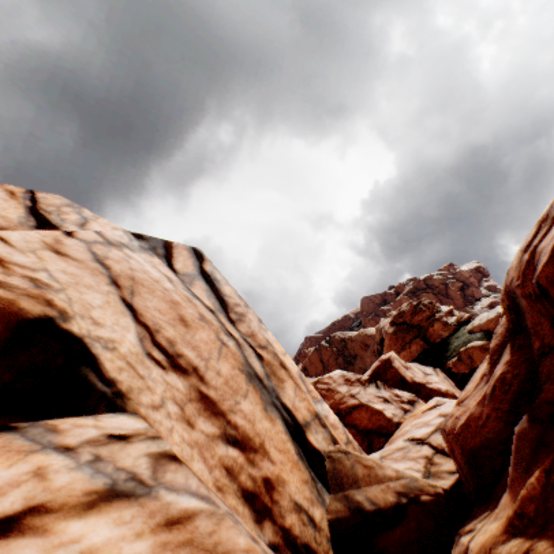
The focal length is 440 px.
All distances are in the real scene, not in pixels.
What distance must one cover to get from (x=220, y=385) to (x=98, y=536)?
7003 mm

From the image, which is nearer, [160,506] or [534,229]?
[160,506]

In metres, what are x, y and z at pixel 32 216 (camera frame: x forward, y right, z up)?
(12.13, -6.41, 1.58)

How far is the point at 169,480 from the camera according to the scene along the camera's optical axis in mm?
5685

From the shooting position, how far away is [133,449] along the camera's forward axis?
627cm

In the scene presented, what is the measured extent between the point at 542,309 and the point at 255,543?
7.12 metres

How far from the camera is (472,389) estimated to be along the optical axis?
13.6 metres

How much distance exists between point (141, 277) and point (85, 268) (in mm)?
1972

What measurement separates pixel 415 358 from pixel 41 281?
63860 millimetres

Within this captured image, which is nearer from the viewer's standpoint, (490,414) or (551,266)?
(551,266)

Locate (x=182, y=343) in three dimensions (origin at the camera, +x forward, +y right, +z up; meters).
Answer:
(11.45, -2.39, -1.73)

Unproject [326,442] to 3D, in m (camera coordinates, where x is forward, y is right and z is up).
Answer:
(14.50, 1.72, -5.60)

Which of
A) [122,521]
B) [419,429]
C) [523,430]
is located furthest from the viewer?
[419,429]

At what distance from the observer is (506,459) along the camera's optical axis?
33.2 ft

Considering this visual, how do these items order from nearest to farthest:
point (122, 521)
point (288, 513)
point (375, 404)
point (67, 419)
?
point (122, 521) < point (67, 419) < point (288, 513) < point (375, 404)

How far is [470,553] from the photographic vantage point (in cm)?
843

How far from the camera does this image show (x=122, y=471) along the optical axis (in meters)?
5.76

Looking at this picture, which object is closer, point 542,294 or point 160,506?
point 160,506

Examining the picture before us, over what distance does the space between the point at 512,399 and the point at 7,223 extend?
13.2 m

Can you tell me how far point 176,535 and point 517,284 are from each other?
8.86m

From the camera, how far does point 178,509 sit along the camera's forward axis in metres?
5.18

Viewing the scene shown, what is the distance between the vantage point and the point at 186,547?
4.62 m

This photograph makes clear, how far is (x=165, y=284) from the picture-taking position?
1296cm
